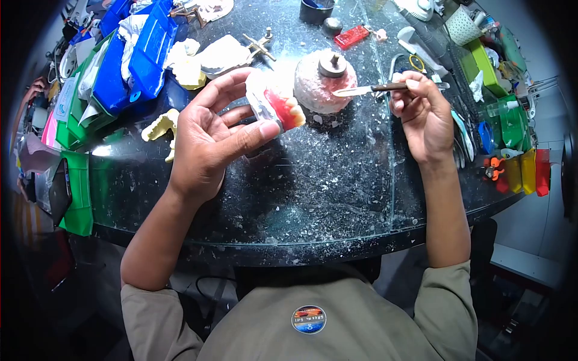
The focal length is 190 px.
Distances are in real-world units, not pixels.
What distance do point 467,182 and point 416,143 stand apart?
21.6 cm

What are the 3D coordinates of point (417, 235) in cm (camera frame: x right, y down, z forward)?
(20.2, 9.7, 24.2)

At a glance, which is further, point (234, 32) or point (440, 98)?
point (234, 32)

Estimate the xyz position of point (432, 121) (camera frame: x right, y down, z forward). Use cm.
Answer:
(15.0, -6.0, 15.2)

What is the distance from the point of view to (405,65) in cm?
23.9

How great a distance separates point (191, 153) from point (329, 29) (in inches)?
10.04

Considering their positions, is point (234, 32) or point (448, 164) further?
point (234, 32)

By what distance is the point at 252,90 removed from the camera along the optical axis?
0.14 meters

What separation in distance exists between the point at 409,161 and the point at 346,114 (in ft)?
0.39

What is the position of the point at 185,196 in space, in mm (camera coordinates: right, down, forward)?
(-96, 18, 144)

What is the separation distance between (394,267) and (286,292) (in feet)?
3.95

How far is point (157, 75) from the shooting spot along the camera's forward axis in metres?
0.19

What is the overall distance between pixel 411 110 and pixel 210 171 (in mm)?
247

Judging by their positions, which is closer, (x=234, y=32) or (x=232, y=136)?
(x=232, y=136)

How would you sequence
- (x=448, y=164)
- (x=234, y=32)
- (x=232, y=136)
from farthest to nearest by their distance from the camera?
(x=234, y=32)
(x=448, y=164)
(x=232, y=136)

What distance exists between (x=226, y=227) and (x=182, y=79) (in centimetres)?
20.9

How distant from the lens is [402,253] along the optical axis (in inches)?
41.95

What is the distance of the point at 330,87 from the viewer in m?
0.17

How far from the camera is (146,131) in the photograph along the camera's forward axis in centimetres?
18.9

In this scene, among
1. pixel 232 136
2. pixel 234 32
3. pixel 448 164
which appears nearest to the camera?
pixel 232 136

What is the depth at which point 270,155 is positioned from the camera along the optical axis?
0.731 feet

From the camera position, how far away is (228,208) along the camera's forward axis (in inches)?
8.66

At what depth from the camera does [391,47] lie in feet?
0.78
